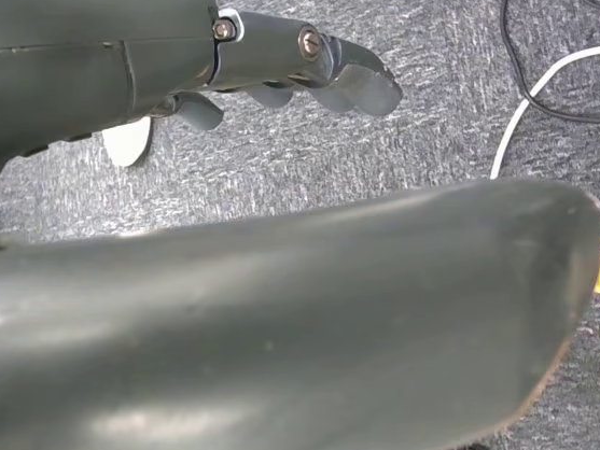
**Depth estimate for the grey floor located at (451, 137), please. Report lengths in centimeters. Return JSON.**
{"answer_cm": 50.4}

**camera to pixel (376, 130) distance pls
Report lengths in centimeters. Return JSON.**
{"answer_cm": 54.5}

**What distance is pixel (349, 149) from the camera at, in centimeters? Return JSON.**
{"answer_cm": 56.3}

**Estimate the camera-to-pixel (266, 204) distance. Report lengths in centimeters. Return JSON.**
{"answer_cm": 62.4}

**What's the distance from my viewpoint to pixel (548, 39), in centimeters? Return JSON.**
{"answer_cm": 45.8}

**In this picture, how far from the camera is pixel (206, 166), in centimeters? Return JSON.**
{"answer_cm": 67.9}

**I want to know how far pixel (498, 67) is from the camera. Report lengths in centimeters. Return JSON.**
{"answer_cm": 48.1}

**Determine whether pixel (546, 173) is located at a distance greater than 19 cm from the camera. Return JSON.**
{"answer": true}

